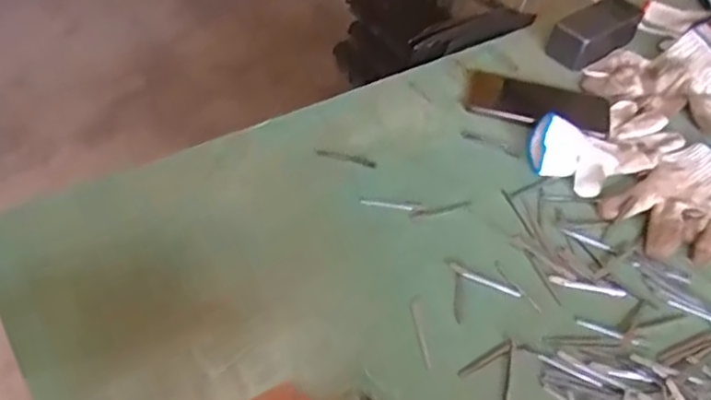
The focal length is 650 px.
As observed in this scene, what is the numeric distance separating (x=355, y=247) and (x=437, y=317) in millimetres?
100

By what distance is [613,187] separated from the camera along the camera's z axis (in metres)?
0.689

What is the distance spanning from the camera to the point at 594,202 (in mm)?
664

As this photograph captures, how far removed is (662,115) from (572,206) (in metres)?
0.201

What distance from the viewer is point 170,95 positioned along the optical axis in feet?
5.915

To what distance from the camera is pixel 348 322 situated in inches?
21.25

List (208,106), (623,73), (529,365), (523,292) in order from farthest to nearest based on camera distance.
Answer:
(208,106), (623,73), (523,292), (529,365)

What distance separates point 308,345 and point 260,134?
27.0cm

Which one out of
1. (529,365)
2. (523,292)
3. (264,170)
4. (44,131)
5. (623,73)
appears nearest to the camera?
(529,365)

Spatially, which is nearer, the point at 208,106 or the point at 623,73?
the point at 623,73

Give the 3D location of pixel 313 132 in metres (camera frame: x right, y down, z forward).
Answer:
(-0.045, -0.073, 0.695)

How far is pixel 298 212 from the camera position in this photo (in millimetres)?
619

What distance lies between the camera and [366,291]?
56.6cm

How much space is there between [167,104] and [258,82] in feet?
0.884

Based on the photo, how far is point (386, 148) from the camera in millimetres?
700

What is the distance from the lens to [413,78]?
30.75 inches

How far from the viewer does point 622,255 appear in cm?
62.0

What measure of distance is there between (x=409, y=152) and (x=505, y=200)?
0.376ft

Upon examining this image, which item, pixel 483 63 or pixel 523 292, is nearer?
pixel 523 292

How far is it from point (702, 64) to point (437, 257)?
0.466 metres

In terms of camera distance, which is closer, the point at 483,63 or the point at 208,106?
the point at 483,63

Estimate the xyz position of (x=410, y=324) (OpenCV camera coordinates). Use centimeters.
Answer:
(4.6, 10.6, 54.9)

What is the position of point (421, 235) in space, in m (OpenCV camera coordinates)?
(0.063, 0.034, 0.616)
